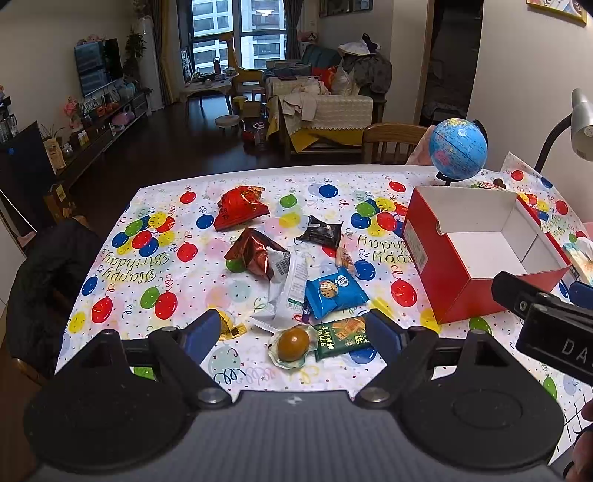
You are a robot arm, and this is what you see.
Query: If someone looks at a mirrored copy of this photo, which side, right or left, should they search for the balloon-print cloth @ (161, 268)?
Result: Right
Query: Is the left half of the image free of the part of the balloon-print cloth @ (161, 268)?
Result: No
